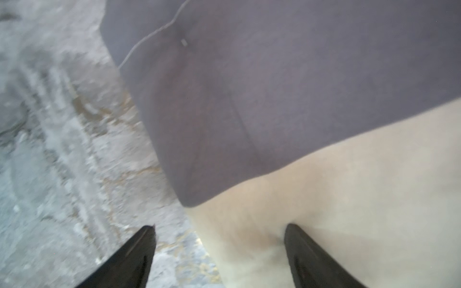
- end effector lateral offset to the grey cloth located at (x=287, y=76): 3.1cm to the right
- forward gap from fingertips along the gripper's axis to the grey cloth: 2.4cm
- Vertical direction from the gripper axis to the grey cloth in wrist view: up
